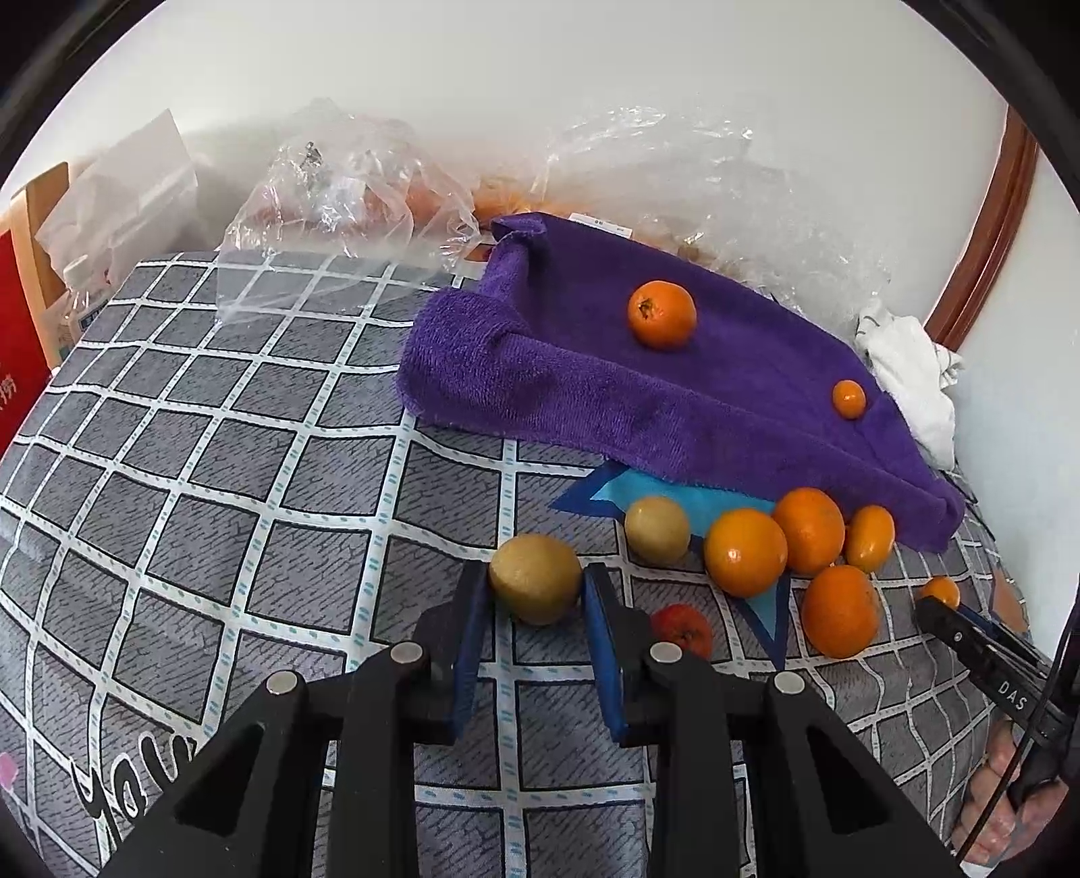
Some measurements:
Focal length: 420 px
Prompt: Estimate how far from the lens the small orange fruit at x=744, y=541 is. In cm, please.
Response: 13.3 cm

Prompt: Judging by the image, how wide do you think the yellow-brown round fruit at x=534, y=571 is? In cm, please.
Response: 2.5 cm

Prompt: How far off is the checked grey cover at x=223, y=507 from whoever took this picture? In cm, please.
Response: 11.3 cm

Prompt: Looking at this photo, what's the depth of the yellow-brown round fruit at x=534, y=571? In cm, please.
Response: 10.7 cm

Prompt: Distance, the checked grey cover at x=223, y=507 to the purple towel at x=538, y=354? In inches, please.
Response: 4.9 in

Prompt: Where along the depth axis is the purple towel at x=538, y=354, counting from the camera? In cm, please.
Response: 14.6 cm

